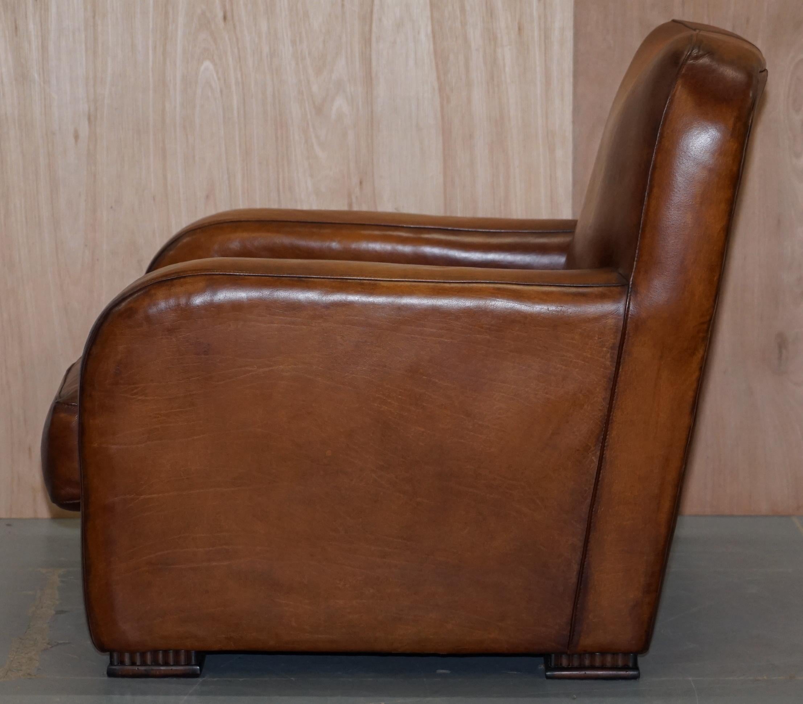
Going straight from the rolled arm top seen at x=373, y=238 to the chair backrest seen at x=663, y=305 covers 59cm.
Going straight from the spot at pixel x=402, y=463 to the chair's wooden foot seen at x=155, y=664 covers 42cm.
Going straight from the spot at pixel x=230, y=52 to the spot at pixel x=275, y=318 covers 85cm.
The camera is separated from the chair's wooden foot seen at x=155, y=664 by 189cm.
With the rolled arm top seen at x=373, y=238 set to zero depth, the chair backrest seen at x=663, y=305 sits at -47cm.
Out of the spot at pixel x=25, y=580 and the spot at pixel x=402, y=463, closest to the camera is the spot at pixel x=402, y=463.
